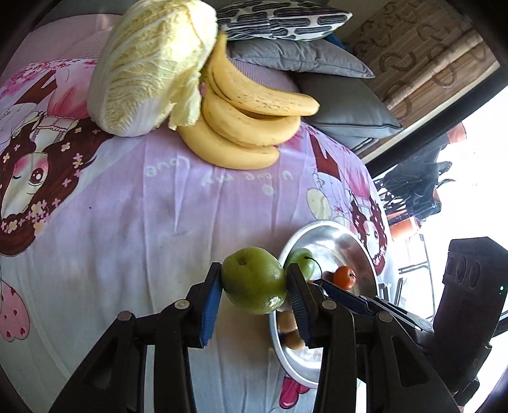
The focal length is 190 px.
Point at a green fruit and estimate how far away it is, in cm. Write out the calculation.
Pixel: (253, 277)
Endpoints: (228, 296), (281, 266)
Size in pixels = sqrt((281 - 228)^2 + (296 - 266)^2) = 61 px
Physical size: about 3.5 cm
Distance from the camera = focal length * physical size / size in pixels = 190 * 3.5 / 61 = 10.9 cm
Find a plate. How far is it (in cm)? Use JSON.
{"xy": [332, 244], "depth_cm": 28.7}
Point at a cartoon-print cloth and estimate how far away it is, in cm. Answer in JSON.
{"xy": [110, 224], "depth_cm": 14.8}
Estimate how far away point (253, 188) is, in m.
0.255
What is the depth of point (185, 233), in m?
0.188
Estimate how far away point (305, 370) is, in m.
0.183
